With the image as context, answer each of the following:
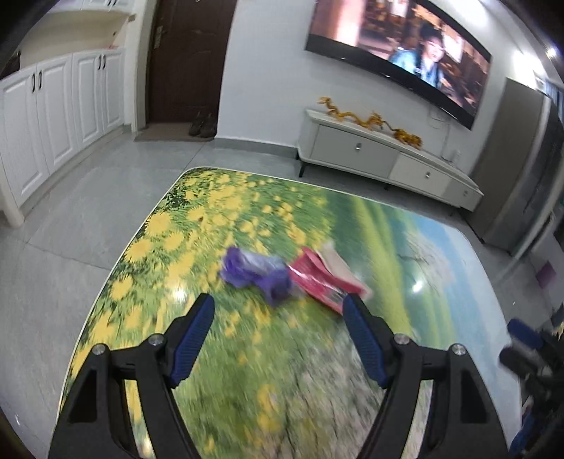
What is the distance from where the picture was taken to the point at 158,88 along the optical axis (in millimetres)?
1557

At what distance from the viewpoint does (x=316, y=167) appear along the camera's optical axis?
1510 mm

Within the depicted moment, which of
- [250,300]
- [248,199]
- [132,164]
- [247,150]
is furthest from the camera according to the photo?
[247,150]

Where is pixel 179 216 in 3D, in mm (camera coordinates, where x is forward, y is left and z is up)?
(245, 122, 26)

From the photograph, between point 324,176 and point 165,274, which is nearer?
point 165,274

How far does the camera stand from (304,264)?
0.201 meters

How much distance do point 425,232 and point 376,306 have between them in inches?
8.49

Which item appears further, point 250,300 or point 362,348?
point 250,300

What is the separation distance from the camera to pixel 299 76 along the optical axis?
1.133 metres

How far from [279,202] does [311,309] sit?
15.9 cm

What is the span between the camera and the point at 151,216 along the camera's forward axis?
23.5cm

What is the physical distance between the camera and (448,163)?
1428 mm

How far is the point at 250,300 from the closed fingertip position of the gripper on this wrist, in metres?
0.063

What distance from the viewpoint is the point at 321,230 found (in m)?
0.271

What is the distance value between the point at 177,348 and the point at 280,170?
1406mm

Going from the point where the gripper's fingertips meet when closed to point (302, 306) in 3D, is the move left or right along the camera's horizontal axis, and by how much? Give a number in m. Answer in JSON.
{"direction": "right", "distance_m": 0.022}

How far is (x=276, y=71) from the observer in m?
1.116

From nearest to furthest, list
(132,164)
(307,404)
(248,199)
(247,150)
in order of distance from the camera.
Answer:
(307,404), (248,199), (132,164), (247,150)

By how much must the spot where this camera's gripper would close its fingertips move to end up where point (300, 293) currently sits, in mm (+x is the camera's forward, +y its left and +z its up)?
(62, -20, -16)

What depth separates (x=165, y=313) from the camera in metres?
0.158

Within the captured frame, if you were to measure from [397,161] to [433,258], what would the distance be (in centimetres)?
126.2

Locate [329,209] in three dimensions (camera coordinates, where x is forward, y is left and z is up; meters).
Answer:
(0.307, -0.073, 0.042)

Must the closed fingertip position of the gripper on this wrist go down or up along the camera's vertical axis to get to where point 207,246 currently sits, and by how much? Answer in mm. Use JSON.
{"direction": "up", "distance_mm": 26}

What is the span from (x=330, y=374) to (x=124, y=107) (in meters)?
2.522

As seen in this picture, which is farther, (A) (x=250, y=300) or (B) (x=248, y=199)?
(B) (x=248, y=199)

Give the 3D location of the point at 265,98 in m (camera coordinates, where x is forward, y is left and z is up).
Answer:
(1.255, 0.089, 0.947)

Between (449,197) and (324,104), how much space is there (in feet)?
4.289
